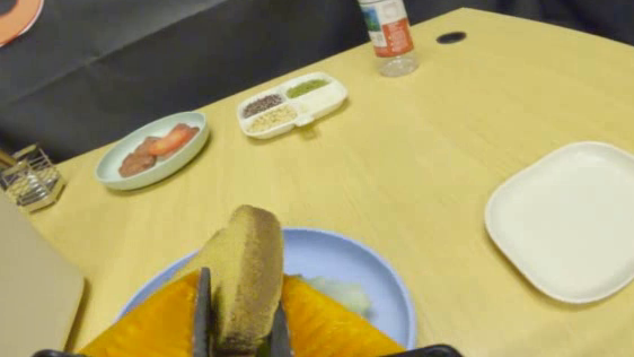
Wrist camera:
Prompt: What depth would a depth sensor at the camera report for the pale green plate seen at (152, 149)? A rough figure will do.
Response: 54cm

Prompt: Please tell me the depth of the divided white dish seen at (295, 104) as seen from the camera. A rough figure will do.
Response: 54cm

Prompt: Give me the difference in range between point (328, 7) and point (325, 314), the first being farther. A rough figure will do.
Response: 65cm

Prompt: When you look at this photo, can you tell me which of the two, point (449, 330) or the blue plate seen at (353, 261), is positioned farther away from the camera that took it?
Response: The blue plate seen at (353, 261)

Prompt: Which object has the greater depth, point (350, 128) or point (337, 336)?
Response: Point (350, 128)

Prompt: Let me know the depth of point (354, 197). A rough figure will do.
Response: 33cm

